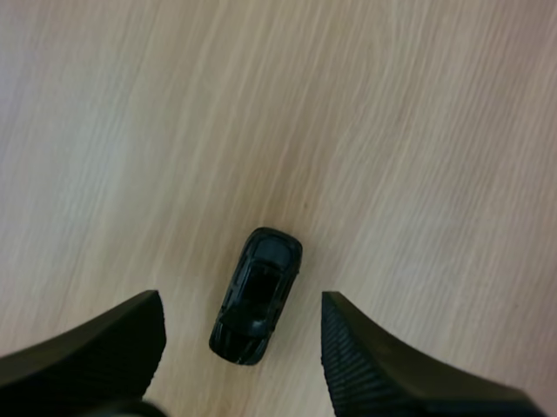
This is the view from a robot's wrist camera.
**Estimate the distance from the camera to the point at (189, 395). A rough figure will do. Answer in a sentence.**
Relative to the camera, the point at (189, 395) sits at a depth of 0.18 m.

**At what distance from the camera does the point at (317, 291) appear? A rough figure will do. Answer in a sentence.**
In camera coordinates, the point at (317, 291) has a depth of 0.17 m.

**Guess how far the point at (356, 291) is from the lens. A rough figure will do. Answer in a sentence.**
From the viewpoint of this photo, the point at (356, 291) is 0.17 m away.

**distance from camera to the point at (158, 271)? A rough figure will do. Answer in a sentence.**
The depth of the point at (158, 271) is 0.17 m.

**distance from camera to the point at (478, 21)? A rough figure will do. Answer in a sentence.**
In this image, the depth of the point at (478, 21) is roughly 0.16 m.

**Tell me the distance from the camera to the point at (392, 205). A rough figure will do. Answer in a sentence.**
The distance between the lens and the point at (392, 205) is 0.17 m.

